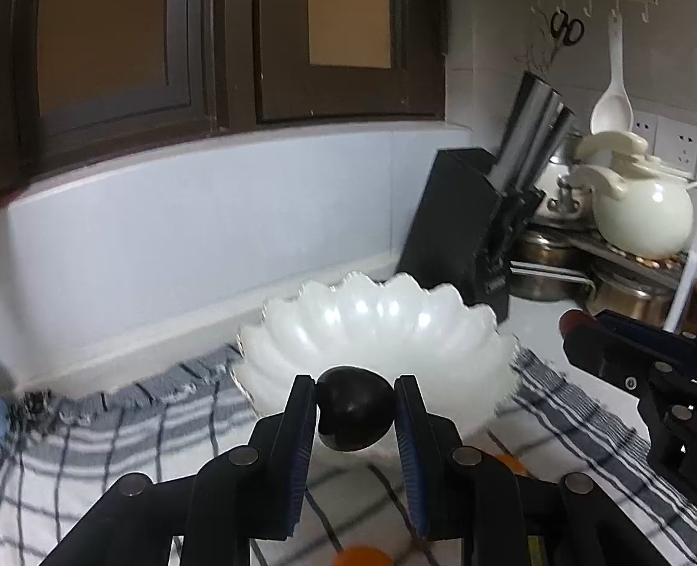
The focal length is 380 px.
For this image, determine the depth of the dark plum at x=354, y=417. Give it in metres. 0.111
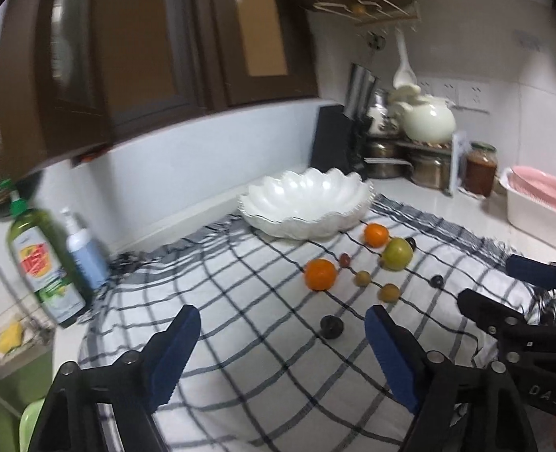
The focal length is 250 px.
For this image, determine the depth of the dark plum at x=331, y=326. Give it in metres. 0.252
